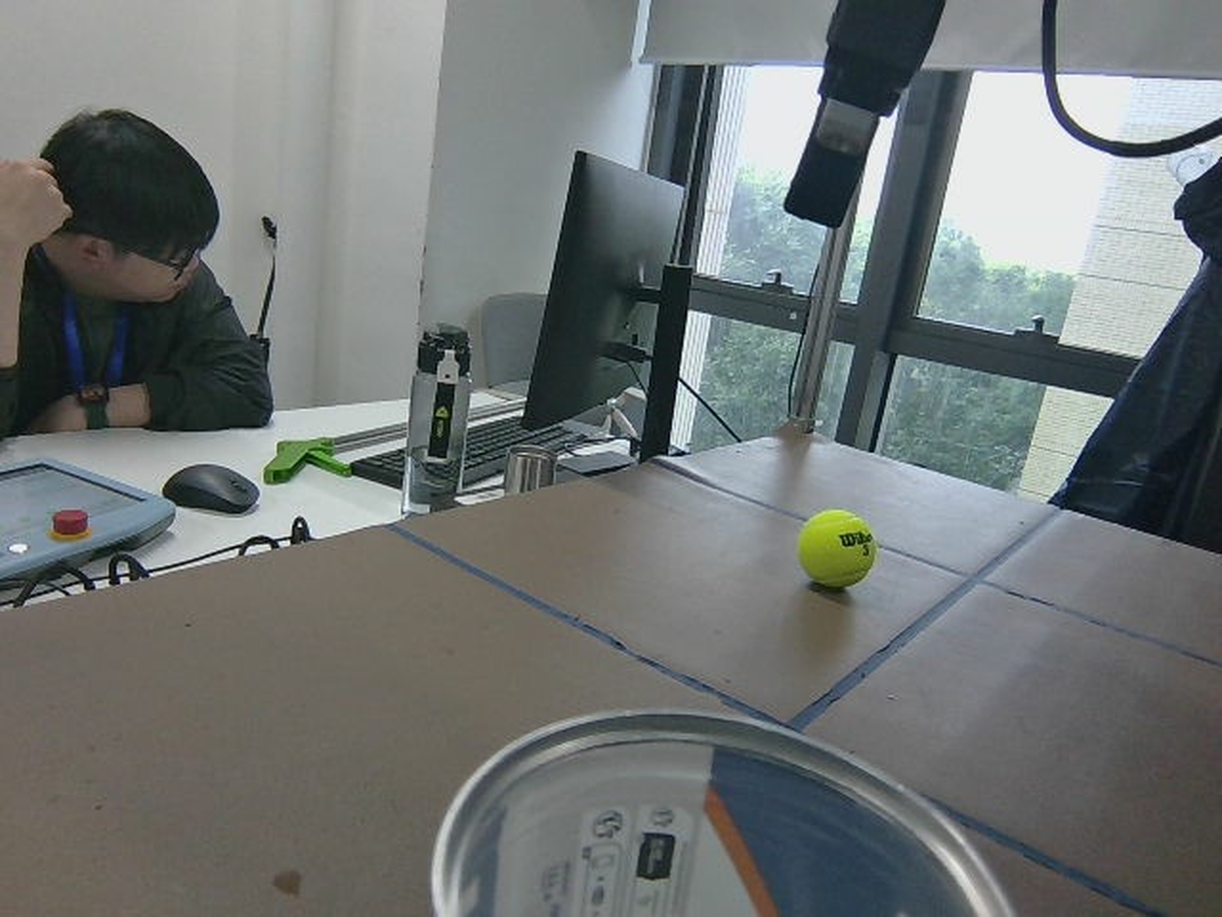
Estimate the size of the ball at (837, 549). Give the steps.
Actual size ~ 6.6 cm
Endpoints: (797, 549), (875, 549)
Apparent size = 875 - 797 = 78 px
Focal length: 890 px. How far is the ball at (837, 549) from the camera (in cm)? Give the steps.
Depth = focal length * actual size / apparent size = 890 * 6.6 / 78 = 75.3 cm
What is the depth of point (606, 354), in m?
1.206
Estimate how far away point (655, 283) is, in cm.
133.2
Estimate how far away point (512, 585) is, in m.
0.697
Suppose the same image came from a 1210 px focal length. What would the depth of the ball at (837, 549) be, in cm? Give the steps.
Depth = focal length * actual size / apparent size = 1210 * 6.6 / 78 = 102.4 cm
